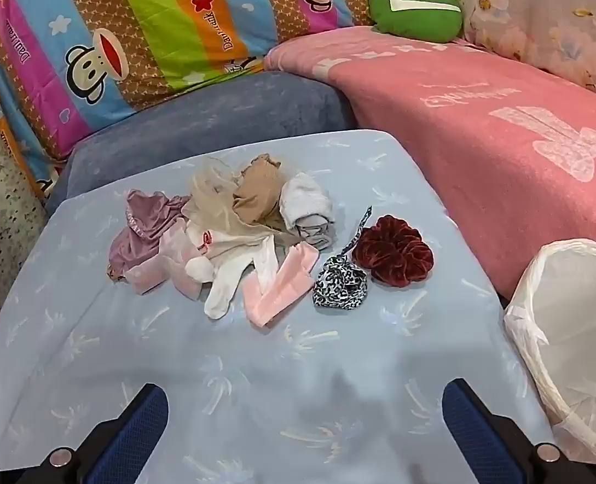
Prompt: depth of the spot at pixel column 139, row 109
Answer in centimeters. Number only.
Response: 91.1

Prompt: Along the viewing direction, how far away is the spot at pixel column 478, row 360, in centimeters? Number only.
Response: 23.2

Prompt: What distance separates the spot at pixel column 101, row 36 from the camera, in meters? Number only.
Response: 0.693

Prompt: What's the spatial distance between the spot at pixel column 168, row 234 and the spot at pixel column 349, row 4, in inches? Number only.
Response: 45.4

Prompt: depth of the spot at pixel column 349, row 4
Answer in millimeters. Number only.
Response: 1006

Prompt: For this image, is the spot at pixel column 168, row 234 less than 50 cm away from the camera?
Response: Yes

